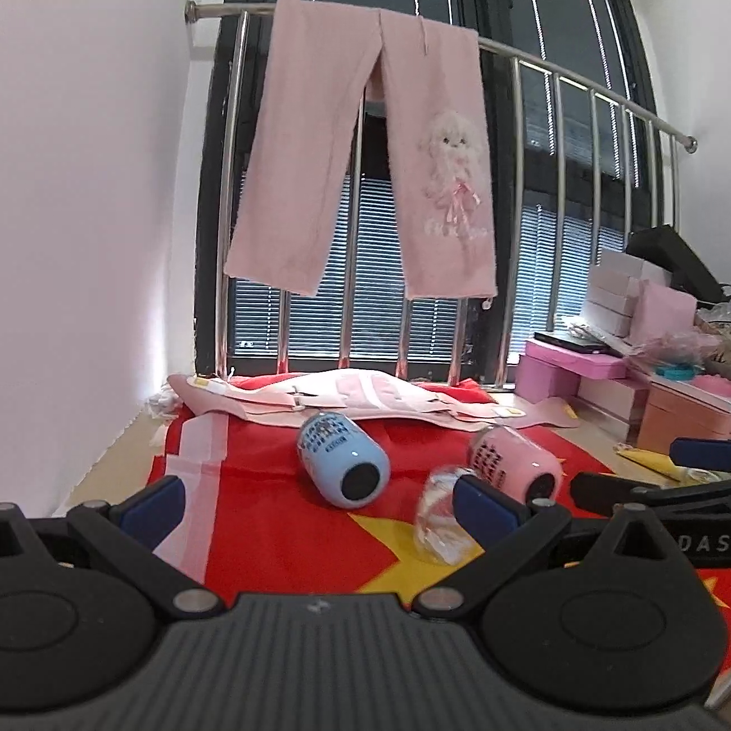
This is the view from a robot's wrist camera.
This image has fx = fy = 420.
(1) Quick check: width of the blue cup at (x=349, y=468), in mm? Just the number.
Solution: 76
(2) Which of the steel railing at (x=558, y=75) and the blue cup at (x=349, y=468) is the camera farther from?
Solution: steel railing
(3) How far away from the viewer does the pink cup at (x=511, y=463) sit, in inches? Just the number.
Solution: 16.4
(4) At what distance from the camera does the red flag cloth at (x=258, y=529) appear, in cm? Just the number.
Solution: 39.0
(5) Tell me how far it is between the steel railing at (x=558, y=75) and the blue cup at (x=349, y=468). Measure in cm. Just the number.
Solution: 110.9
